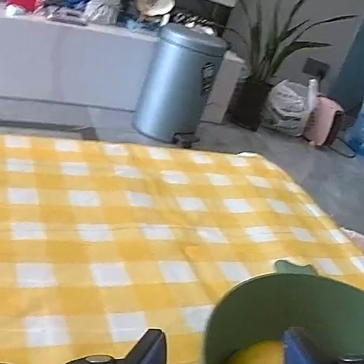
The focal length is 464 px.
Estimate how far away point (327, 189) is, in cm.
183.9
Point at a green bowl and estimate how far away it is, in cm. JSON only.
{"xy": [324, 311], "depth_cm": 32.8}
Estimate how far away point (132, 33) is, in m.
1.60
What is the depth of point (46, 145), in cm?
50.3
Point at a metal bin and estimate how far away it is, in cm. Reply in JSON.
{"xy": [178, 83], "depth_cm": 152.5}
